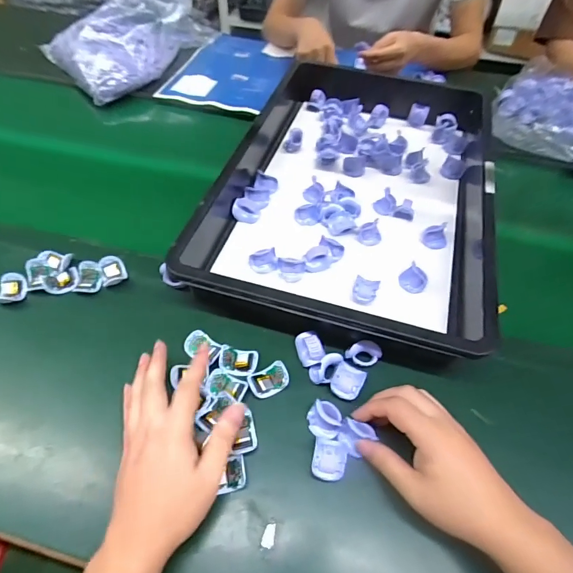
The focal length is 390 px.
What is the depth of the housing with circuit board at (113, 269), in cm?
51.0
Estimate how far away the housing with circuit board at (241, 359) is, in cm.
43.7
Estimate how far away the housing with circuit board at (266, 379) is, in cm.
42.5
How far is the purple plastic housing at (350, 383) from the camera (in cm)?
42.1
